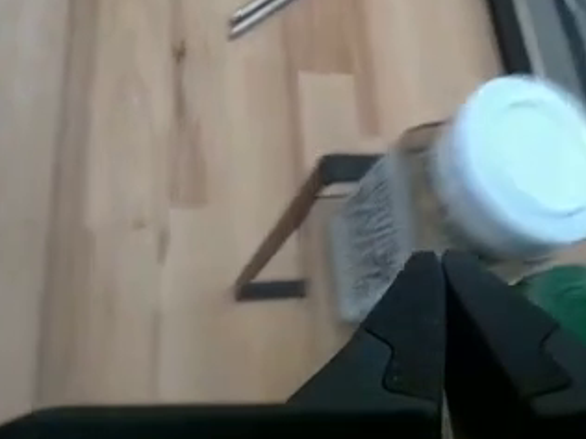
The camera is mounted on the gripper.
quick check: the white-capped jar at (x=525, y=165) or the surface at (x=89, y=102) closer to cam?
the white-capped jar at (x=525, y=165)
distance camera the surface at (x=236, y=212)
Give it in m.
0.391 m
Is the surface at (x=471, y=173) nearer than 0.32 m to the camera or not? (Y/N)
Y
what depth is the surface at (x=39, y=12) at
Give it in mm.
404 mm
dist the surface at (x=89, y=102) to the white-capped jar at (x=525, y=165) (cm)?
31.8 cm
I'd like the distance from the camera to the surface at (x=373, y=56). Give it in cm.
46.3 cm
